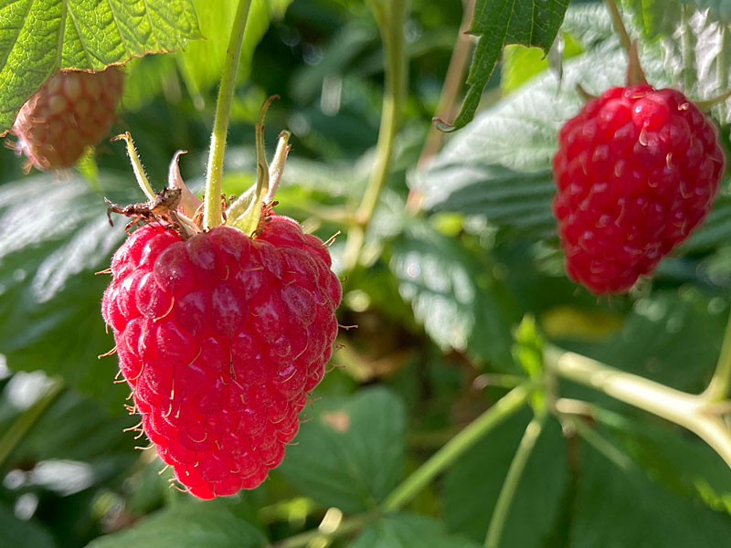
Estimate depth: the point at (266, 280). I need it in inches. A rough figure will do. It's 4 inches away.
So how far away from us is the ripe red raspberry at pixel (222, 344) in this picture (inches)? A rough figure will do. I'd estimate 4 inches.
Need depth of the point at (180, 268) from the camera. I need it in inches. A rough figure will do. 4 inches, roughly.
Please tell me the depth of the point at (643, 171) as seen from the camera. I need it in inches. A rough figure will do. Roughly 4 inches.
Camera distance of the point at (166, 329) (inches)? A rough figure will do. 4 inches.
